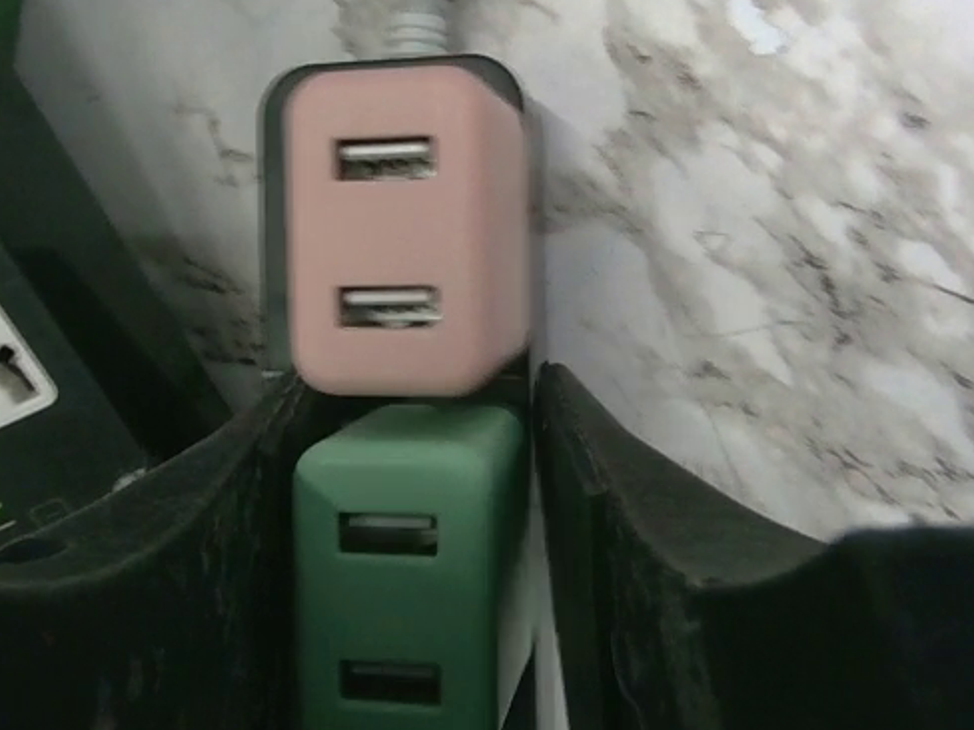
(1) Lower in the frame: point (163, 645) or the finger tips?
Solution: point (163, 645)
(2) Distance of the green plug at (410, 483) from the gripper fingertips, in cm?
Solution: 4.4 centimeters
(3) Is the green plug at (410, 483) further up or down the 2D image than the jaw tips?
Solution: down
